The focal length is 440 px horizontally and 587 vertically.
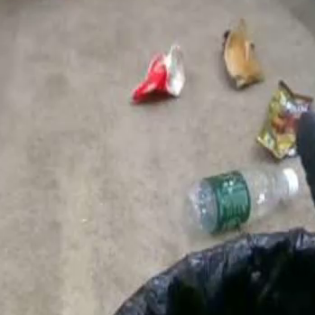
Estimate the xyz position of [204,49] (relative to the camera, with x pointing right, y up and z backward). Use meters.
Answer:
(0.117, 0.207, -1.145)

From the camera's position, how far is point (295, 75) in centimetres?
105.4

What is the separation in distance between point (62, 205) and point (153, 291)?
1.670 ft

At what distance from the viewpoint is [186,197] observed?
74.4 cm

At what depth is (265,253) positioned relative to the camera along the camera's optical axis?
0.252m

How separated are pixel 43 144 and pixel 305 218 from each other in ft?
1.532

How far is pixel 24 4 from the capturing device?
55.52 inches

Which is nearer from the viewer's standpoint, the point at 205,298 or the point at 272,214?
the point at 205,298

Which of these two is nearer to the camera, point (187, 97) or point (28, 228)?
point (28, 228)

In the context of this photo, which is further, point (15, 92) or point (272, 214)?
point (15, 92)

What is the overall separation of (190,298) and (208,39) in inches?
40.01

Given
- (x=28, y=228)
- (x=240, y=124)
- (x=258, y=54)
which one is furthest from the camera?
(x=258, y=54)

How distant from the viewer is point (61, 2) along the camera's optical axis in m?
1.407

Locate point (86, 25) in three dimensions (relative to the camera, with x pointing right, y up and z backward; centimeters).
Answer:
(-20.7, 29.0, -126.6)

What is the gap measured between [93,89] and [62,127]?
14.1 centimetres

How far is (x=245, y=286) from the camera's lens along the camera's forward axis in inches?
9.84

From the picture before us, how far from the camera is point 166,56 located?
3.124ft

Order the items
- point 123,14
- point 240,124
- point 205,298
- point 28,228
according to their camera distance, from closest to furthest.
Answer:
1. point 205,298
2. point 28,228
3. point 240,124
4. point 123,14

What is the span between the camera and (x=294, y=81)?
103.3cm

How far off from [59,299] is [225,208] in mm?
255

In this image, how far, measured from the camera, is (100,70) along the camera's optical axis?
1057mm

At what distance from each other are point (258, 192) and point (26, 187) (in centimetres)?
37.7

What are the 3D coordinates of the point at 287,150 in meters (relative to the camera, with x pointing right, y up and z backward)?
(0.229, 0.011, -0.829)
